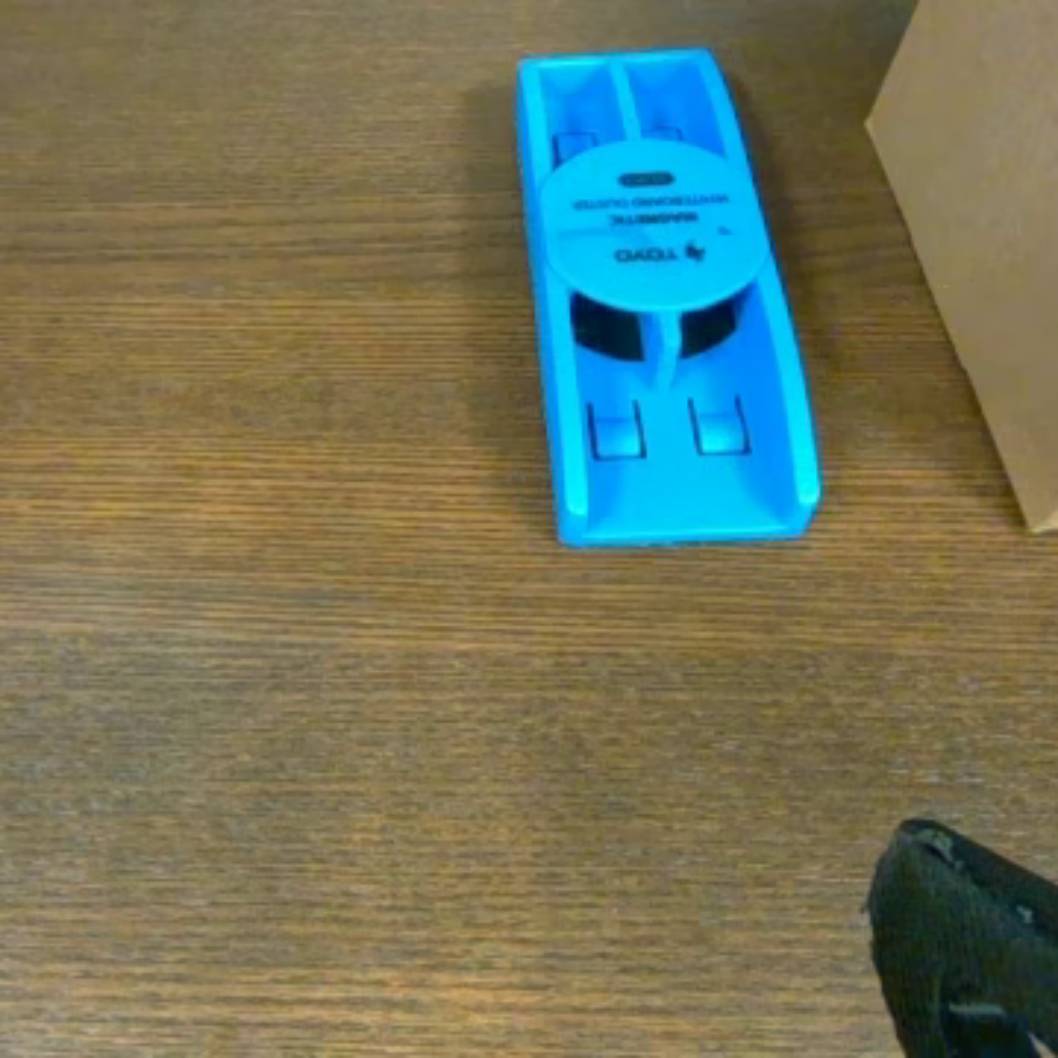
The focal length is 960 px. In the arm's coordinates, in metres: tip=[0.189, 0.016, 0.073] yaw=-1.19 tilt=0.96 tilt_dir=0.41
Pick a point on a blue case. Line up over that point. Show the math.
Blue case: at (683, 436)
Going straight down, the gripper lands at: (436, 950)
Offset right in the picture ~ 0.054 m
Offset up in the picture ~ 0.102 m
Picture right, in the arm's axes = (cos(yaw), sin(yaw)) = (cos(-1.19), sin(-1.19)) = (0.372, -0.928)
Picture up, in the arm's axes = (-sin(yaw), cos(yaw)) = (0.928, 0.372)
Move = offset right * picture right + offset up * picture up = 0.054 * (0.372, -0.928) + 0.102 * (0.928, 0.372) = (0.115, -0.012) m
Target = tip + move = (0.189, 0.016) + (0.115, -0.012) = (0.304, 0.004) m
Distance to move = sqrt(0.115**2 + (-0.012)**2) = 0.116 m
Lined up before the move (within 0.02 m)? 0.116 >= 0.02, so no
